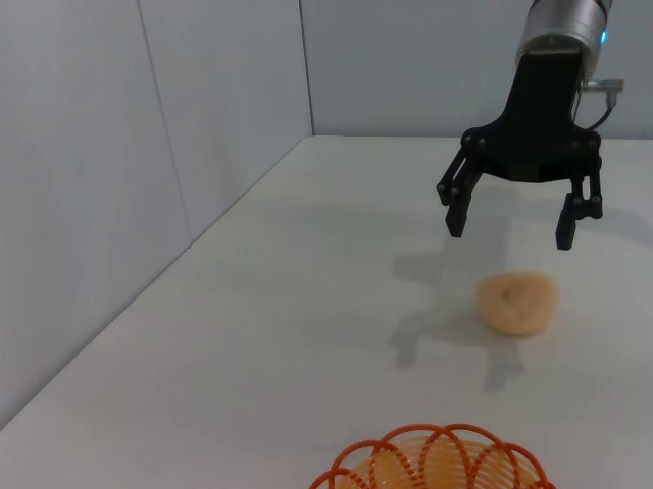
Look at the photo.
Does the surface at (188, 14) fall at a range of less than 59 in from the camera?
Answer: Yes
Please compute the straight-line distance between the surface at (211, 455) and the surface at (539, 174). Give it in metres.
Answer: 0.301 m
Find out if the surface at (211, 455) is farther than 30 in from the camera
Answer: No
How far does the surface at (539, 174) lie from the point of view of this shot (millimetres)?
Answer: 445 mm
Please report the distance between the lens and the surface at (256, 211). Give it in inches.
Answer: 30.0 in
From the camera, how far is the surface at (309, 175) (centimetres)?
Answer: 85.3 cm
